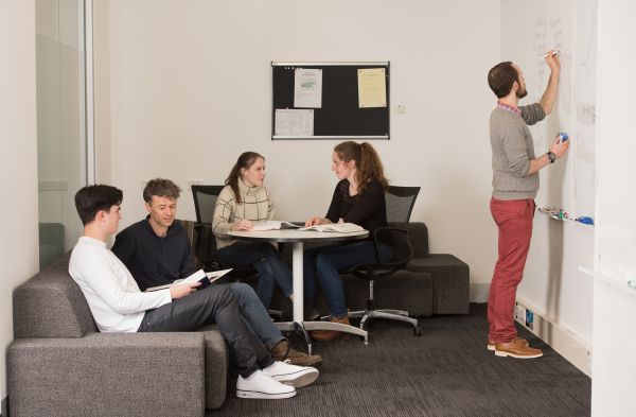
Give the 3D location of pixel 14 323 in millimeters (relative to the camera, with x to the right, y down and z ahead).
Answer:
(-1259, 475, 3633)

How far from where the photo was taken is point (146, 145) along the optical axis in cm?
647

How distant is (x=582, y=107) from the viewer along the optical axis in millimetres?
4445

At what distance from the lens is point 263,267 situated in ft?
17.7

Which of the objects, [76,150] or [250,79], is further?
[250,79]

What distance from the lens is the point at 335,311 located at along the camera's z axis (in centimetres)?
543

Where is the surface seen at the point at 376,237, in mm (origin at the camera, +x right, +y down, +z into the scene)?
(357, 174, 5312)

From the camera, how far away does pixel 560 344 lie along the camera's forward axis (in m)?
4.88

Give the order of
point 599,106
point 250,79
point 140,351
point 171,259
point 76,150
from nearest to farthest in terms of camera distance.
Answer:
point 599,106
point 140,351
point 171,259
point 76,150
point 250,79

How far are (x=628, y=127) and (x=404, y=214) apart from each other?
2961 millimetres

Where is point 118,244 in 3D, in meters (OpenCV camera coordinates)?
(-0.99, 0.18, 4.34)

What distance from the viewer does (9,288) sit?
140 inches

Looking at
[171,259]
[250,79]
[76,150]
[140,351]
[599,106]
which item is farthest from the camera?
[250,79]

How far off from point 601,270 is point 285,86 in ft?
12.9

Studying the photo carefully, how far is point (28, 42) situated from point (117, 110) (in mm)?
2572

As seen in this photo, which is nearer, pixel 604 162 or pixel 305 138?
pixel 604 162

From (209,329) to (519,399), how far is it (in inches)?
58.7

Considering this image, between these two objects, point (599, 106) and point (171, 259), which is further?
point (171, 259)

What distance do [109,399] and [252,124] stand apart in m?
3.26

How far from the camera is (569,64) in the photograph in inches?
183

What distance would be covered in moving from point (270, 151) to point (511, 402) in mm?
3052

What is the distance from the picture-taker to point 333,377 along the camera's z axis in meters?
4.50

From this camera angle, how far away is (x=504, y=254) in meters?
4.82
